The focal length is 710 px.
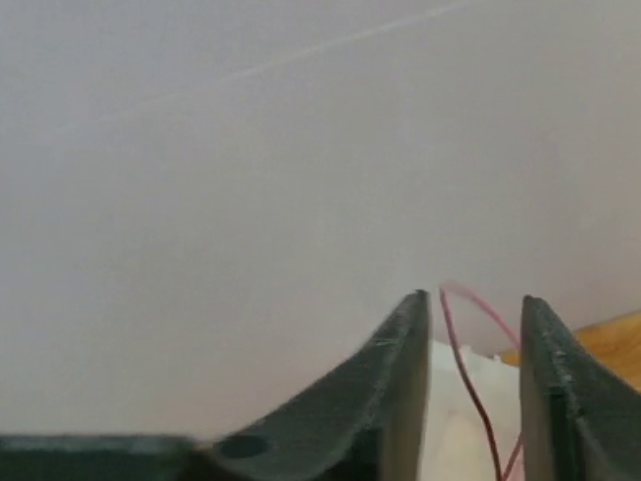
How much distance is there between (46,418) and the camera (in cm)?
35.8

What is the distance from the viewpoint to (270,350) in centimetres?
33.1

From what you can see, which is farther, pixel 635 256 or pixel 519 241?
pixel 635 256

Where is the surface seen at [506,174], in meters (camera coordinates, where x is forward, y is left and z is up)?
(0.241, -0.065, 0.023)

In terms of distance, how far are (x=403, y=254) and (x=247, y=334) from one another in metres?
0.081

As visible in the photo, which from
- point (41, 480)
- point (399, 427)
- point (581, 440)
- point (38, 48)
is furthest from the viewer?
point (38, 48)

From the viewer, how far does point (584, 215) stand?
26.8 centimetres

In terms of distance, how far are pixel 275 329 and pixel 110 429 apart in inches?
4.75

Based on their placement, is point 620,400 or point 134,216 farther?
point 134,216

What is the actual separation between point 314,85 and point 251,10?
0.030 m

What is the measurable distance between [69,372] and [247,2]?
0.203 m

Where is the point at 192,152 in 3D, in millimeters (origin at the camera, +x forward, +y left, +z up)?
(218, 36, 26)

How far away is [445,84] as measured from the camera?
0.204 metres

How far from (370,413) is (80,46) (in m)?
0.134

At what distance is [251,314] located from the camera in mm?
301

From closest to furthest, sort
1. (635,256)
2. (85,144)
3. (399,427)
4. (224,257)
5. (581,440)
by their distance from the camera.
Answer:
1. (581,440)
2. (399,427)
3. (85,144)
4. (224,257)
5. (635,256)

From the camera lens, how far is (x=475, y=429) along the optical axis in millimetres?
352

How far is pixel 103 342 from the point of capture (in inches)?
12.03

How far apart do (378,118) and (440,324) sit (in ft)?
0.472

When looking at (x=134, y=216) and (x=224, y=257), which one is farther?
(x=224, y=257)

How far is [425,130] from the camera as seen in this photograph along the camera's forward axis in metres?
0.219

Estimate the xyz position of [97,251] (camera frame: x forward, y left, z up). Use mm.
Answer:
(254, 71, -3)

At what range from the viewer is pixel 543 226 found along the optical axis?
0.271 meters
